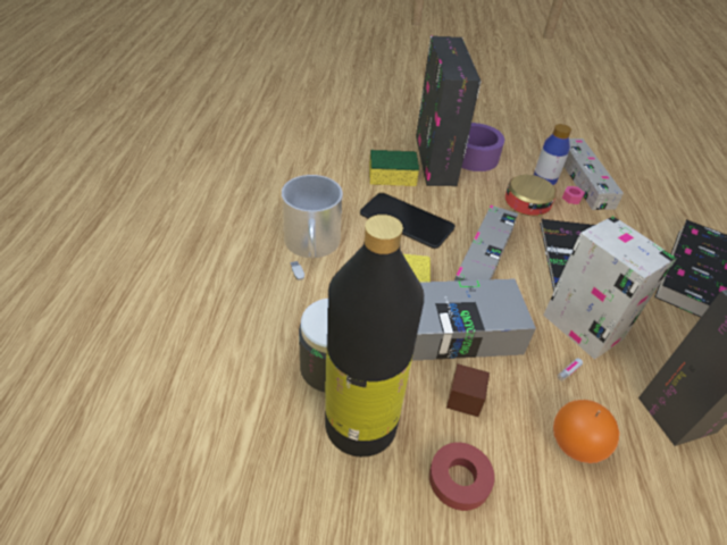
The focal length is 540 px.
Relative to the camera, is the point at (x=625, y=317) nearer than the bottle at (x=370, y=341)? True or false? False.
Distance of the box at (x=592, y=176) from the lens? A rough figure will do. Roughly 1.00 metres.
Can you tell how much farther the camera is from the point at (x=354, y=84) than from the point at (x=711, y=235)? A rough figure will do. Roughly 0.36 metres.
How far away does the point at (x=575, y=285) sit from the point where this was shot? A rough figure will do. Roughly 0.72 metres.
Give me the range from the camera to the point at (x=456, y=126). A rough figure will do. Roughly 0.92 metres.
